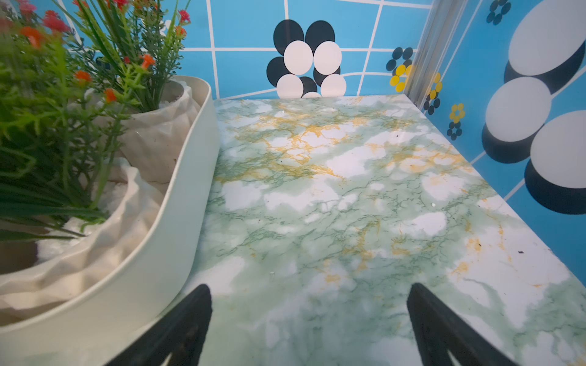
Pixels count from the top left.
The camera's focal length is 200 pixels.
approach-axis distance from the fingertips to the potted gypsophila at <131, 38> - 0.145 m
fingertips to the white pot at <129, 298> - 0.099 m left / 0.019 m down / 0.011 m forward
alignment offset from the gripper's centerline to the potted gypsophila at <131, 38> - 0.153 m left / 0.110 m up
